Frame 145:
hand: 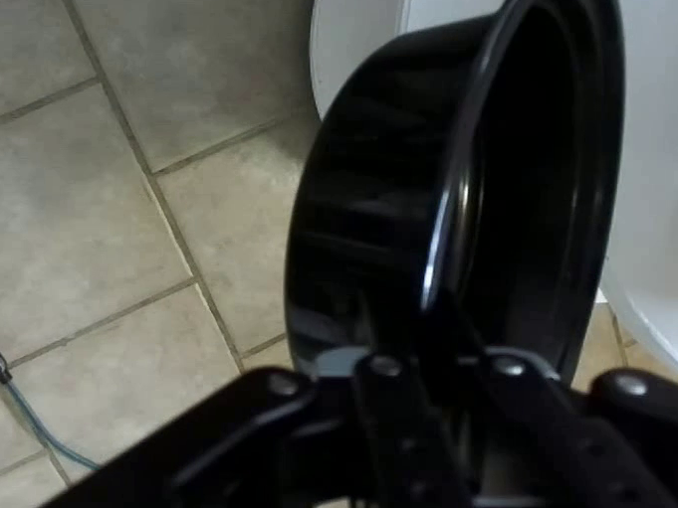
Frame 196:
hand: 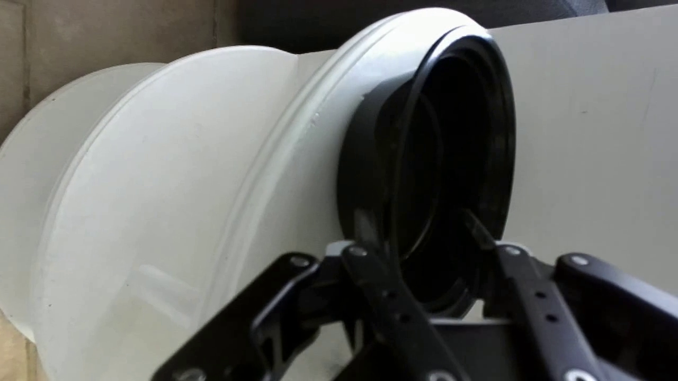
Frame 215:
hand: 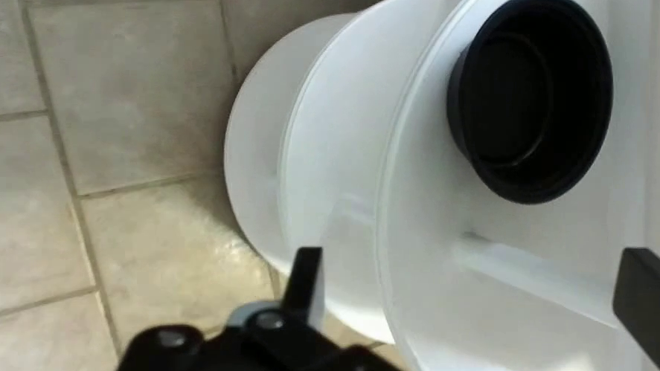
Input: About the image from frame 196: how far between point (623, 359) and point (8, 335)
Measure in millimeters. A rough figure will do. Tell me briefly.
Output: My estimate is 788 millimetres.
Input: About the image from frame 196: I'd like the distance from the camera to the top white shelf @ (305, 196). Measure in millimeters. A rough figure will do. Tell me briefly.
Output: It's 202 millimetres away.
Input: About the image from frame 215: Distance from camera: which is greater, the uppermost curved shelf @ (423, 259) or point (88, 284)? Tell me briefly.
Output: Point (88, 284) is further.
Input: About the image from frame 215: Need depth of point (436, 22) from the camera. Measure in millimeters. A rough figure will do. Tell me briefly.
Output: Roughly 764 millimetres from the viewpoint.
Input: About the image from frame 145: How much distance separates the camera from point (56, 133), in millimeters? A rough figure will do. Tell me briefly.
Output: The camera is 909 millimetres from point (56, 133).
